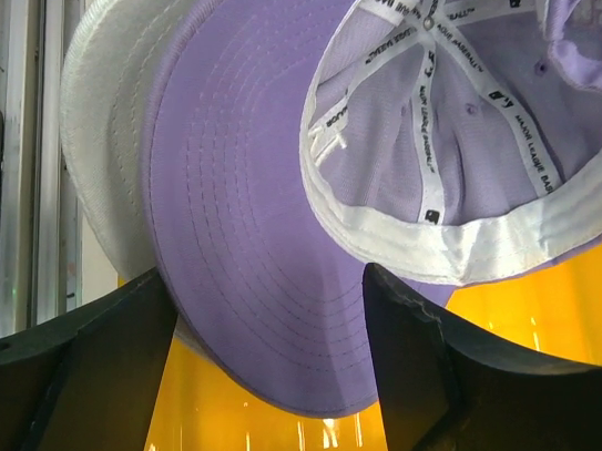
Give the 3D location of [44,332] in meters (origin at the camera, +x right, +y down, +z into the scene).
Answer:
(-0.051, 0.021, 0.084)

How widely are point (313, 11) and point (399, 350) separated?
0.306 feet

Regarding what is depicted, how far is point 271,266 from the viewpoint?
0.138m

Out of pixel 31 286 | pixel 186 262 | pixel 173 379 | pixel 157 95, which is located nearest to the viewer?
pixel 157 95

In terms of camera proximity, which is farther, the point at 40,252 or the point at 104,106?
the point at 40,252

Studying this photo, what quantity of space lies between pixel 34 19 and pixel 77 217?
12.4 centimetres

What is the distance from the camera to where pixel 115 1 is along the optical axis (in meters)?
0.097

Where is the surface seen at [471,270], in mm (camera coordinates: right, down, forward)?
(79, 21, 202)

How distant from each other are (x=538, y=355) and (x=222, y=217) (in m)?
0.083

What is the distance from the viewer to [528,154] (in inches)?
8.82

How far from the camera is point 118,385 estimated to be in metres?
0.097

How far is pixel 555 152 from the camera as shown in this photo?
0.718ft

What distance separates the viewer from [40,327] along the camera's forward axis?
0.291ft

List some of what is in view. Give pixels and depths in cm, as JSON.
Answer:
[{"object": "white brim", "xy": [101, 119], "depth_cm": 11.5}, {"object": "lavender brim", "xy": [234, 231], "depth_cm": 12.7}]

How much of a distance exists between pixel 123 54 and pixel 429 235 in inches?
6.04

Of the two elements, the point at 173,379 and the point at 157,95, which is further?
the point at 173,379

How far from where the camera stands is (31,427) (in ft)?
0.211

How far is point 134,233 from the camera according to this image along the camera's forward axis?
0.430 ft
